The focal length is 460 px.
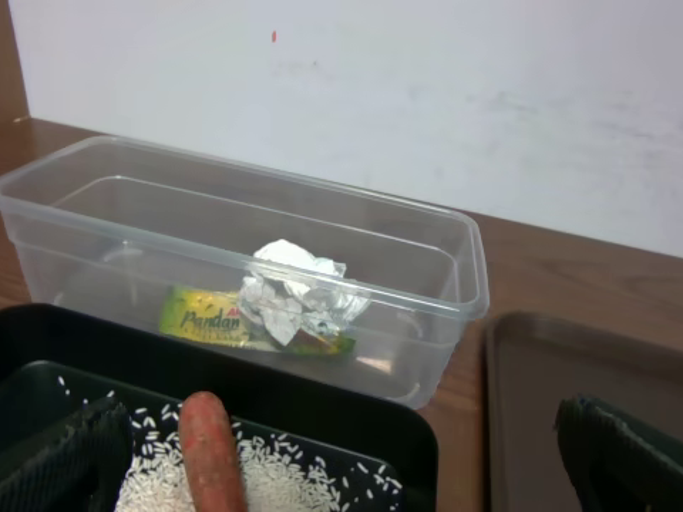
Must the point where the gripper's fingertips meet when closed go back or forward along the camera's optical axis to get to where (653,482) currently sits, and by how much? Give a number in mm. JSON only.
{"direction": "back", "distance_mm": 30}

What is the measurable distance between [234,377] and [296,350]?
4.7cm

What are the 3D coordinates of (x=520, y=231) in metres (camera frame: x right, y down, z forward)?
(0.231, -0.032, 0.597)

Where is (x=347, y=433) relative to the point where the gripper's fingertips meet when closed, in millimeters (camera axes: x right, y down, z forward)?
(5, 72, 181)

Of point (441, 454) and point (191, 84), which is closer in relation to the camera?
point (441, 454)

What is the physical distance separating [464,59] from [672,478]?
53.5cm

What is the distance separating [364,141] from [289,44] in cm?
14.7

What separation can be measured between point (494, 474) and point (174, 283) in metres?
0.233

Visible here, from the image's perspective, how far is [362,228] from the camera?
0.384 metres

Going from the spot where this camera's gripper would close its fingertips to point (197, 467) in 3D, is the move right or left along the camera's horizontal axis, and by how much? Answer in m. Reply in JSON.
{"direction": "left", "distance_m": 0.073}

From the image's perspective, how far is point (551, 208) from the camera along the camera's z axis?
0.594 metres

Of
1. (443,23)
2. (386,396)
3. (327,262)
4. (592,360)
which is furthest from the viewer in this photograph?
(443,23)

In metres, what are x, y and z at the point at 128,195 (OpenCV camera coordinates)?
(-0.190, -0.054, 0.411)

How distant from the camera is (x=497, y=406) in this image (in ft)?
1.078

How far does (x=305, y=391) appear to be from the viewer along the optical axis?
0.271 meters

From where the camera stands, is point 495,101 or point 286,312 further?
point 495,101

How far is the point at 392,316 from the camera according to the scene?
281 millimetres

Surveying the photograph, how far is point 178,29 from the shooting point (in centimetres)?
56.7

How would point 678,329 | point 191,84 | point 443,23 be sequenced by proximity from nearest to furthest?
point 678,329
point 443,23
point 191,84

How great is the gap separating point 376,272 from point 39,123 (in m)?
0.570

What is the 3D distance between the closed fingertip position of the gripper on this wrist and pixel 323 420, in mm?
192

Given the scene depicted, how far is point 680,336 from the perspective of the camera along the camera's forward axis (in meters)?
0.446

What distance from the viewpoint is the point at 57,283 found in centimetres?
31.2

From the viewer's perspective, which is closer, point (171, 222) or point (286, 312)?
point (286, 312)

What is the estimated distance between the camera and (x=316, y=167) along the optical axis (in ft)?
2.052

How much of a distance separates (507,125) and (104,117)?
54.1 cm

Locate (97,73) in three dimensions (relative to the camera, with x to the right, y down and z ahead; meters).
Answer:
(-0.327, -0.245, 0.615)
